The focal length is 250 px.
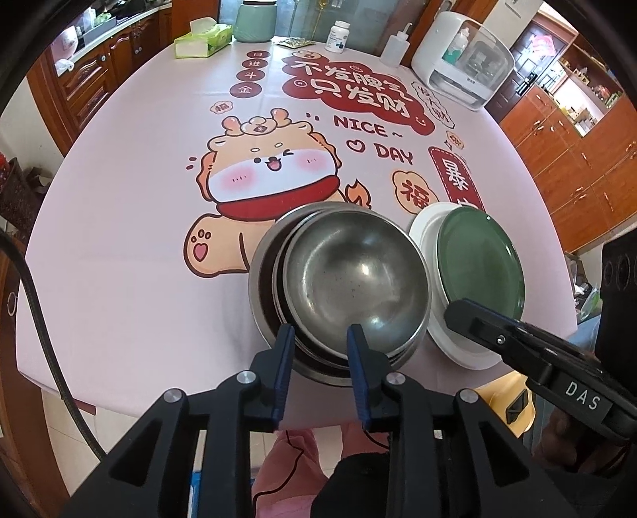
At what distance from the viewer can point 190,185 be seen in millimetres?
238

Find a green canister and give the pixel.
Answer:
(254, 20)

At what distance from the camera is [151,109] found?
266mm

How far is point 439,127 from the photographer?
422 mm

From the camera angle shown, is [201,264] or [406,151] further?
[406,151]

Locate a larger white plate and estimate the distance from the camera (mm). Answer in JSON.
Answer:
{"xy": [421, 227], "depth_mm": 266}

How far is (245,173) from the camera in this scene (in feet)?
0.85

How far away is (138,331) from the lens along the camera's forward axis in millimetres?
177

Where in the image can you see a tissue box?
[203, 40]

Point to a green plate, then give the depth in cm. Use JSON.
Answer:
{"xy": [477, 262], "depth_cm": 25.8}

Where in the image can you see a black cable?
(40,318)

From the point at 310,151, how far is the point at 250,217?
129 millimetres

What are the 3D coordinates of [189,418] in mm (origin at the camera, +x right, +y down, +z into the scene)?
(-41, 47, 60)

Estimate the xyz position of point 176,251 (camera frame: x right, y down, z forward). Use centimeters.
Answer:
(-13.7, -1.8, 21.1)

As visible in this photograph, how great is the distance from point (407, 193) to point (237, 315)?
265 mm

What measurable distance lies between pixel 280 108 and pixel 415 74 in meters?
0.58

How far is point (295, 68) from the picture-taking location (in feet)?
1.26

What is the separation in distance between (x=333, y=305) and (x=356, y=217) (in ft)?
0.22

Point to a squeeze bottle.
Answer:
(395,46)

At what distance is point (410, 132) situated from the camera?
37.5 cm

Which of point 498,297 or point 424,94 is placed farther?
point 424,94

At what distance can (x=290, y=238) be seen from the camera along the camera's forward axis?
16.7cm

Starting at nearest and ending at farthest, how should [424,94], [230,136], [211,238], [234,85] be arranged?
[211,238]
[230,136]
[234,85]
[424,94]
